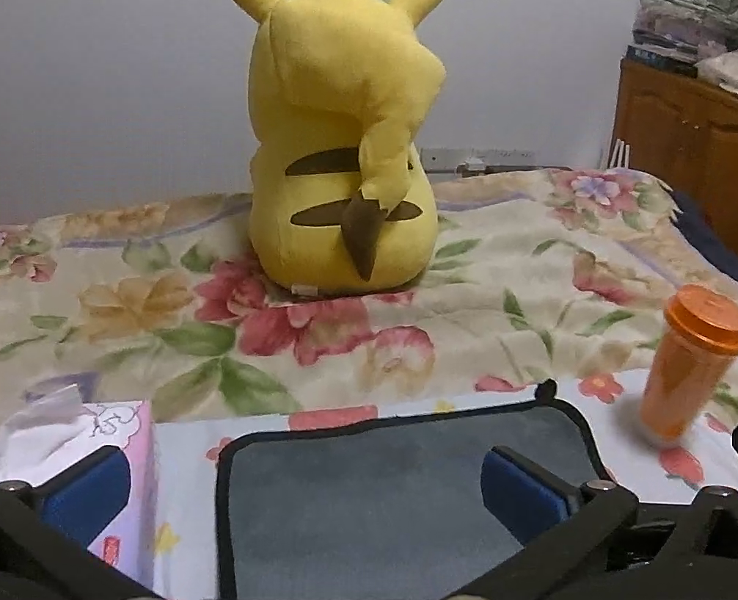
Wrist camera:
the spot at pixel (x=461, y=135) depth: 1.7m
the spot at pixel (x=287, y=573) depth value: 0.3m
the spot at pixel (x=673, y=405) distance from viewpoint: 0.4m
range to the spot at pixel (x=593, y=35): 1.6m
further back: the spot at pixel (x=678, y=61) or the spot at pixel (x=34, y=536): The spot at pixel (x=678, y=61)
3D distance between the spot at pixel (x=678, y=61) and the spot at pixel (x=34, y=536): 1.9m
